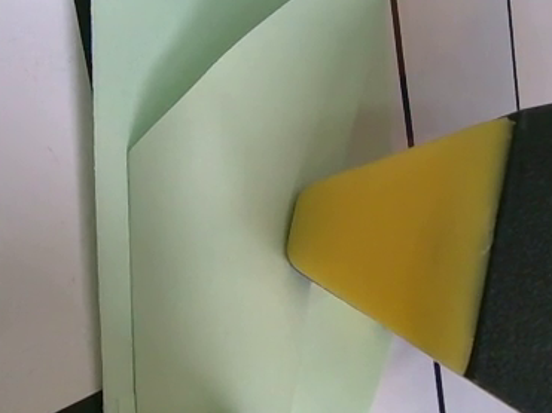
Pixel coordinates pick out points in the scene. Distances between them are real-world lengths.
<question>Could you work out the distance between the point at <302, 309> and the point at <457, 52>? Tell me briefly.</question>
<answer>About 11.7 cm.</answer>
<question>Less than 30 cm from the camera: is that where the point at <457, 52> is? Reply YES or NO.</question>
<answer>YES</answer>
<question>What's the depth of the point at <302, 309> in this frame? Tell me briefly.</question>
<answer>Roughly 12.1 cm from the viewpoint.</answer>
